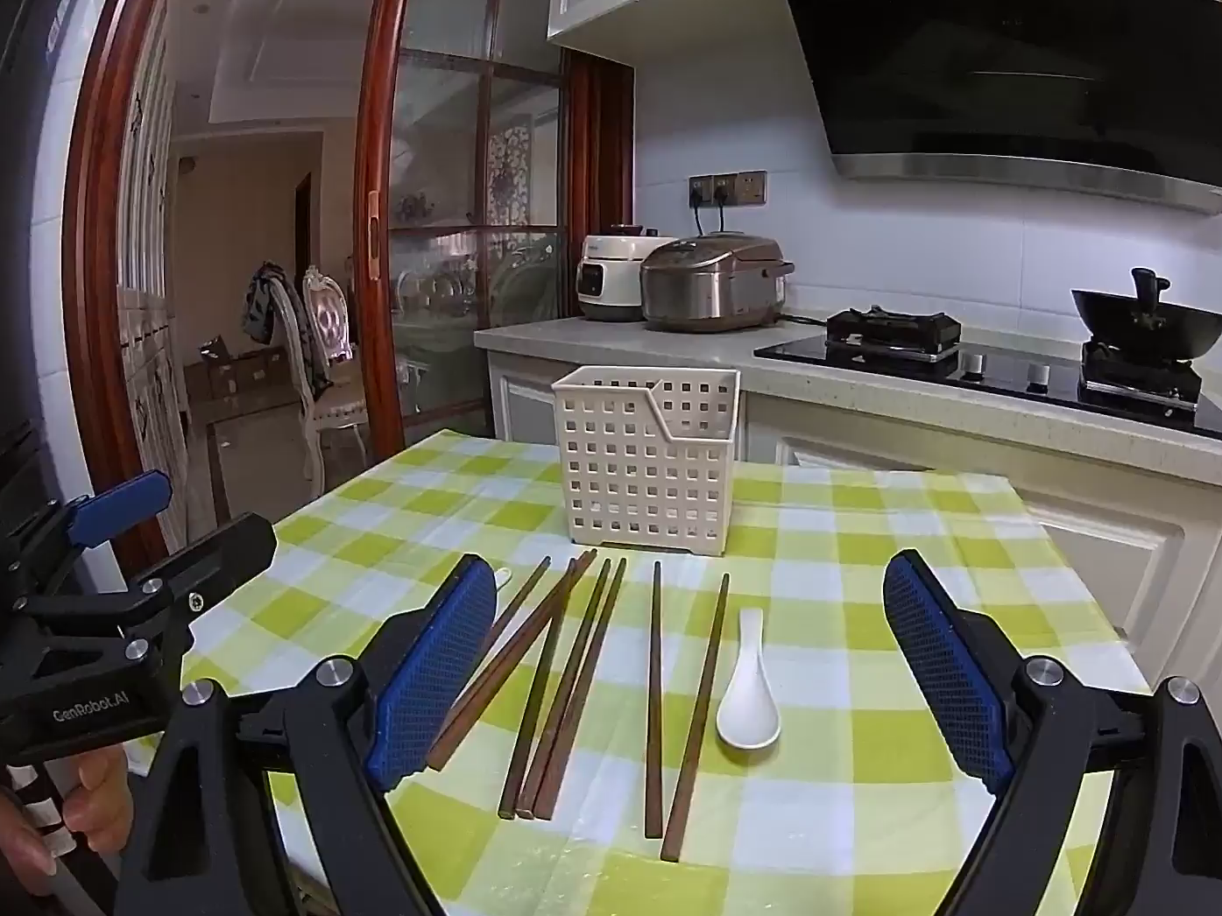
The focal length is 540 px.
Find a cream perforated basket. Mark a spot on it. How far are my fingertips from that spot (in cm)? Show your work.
Where the fingertips would meet: pixel (695, 567), depth ~ 12.9 cm
Cream perforated basket: pixel (645, 437), depth ~ 42.9 cm
Ahead = object depth - fingertip depth = 42.9 - 12.9 = 30.0 cm
Right of the fingertips ~ -3.7 cm
Down from the fingertips ~ -2.2 cm
Straight-line distance = sqrt(ahead**2 + right**2 + down**2) = sqrt(30.0**2 + (-3.7)**2 + (-2.2)**2) = 30.3 cm
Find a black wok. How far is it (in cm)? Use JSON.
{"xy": [1141, 327], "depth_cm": 57.1}
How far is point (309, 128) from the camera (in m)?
3.435
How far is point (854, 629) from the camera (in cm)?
35.5
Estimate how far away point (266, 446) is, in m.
2.817
